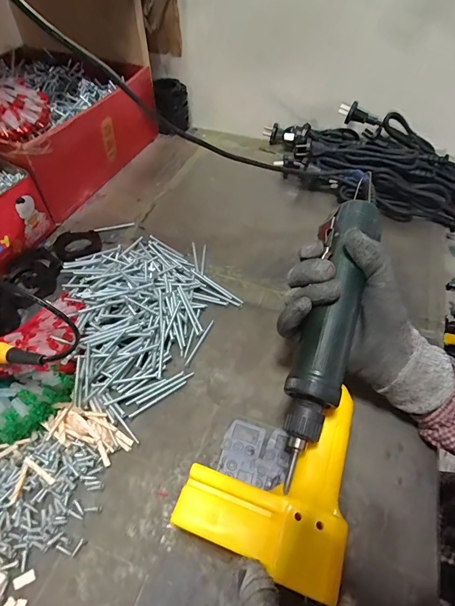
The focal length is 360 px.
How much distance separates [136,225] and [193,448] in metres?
0.322

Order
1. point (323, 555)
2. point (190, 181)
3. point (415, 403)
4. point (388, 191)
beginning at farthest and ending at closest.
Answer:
1. point (190, 181)
2. point (388, 191)
3. point (415, 403)
4. point (323, 555)

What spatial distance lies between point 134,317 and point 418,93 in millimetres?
670

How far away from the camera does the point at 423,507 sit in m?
0.291

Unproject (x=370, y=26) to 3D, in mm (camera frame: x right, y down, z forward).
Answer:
(192, -372, 489)

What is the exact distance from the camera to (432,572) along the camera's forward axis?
0.265 meters

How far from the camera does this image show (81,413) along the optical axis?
32.6 centimetres

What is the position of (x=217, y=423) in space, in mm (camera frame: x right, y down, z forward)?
(-9, 112, 337)

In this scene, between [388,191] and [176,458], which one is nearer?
[176,458]

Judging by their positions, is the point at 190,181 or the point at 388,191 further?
the point at 190,181

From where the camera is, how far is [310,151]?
558 millimetres

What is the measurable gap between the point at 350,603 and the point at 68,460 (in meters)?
0.234

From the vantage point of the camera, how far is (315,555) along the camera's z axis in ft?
0.766

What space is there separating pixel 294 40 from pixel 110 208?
1.463 feet

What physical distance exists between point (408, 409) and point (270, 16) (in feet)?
2.176

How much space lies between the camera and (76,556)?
10.63 inches

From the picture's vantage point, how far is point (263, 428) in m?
0.333

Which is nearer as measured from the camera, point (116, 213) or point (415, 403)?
point (415, 403)

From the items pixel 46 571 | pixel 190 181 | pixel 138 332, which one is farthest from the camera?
pixel 190 181

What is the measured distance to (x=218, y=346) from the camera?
387mm

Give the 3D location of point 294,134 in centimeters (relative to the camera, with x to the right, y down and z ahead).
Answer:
(11.0, -27.8, 59.8)

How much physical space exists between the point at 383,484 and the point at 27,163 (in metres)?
0.509

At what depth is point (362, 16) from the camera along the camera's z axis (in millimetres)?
470
